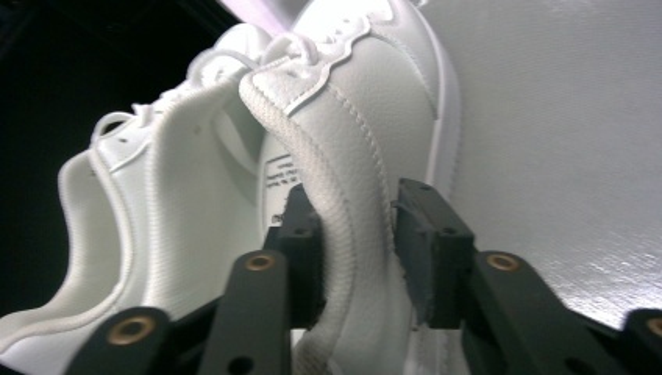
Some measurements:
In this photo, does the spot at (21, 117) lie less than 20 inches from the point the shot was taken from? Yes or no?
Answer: No.
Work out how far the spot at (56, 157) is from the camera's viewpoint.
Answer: Approx. 43.4 inches.
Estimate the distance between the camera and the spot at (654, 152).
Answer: Approx. 5.4 inches.
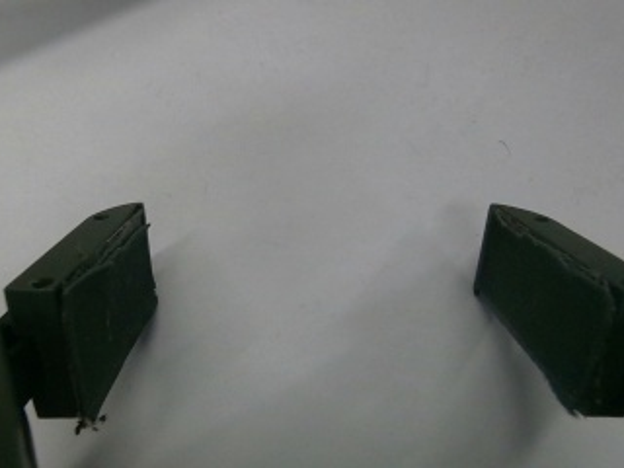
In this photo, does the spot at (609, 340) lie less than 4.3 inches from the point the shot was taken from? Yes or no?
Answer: Yes.
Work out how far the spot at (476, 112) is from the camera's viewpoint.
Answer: Approx. 5.3 inches.
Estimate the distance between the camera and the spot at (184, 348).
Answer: Approx. 3.8 inches.
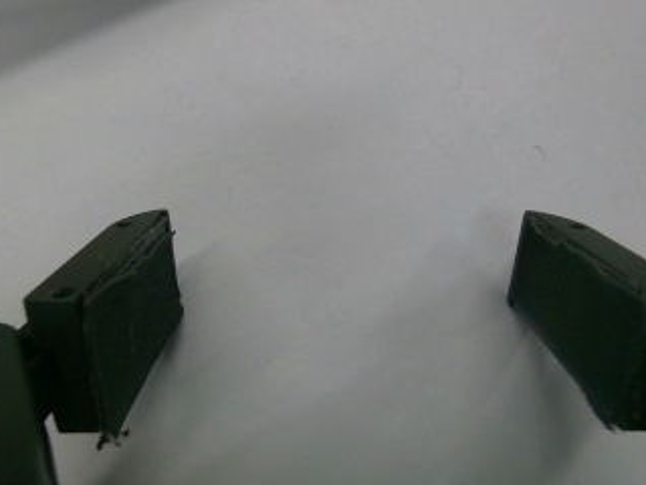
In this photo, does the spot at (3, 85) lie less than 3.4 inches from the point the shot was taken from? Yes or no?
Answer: No.
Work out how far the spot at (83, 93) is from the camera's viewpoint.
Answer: Approx. 5.1 inches.
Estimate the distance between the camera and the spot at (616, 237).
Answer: Approx. 4.6 inches.
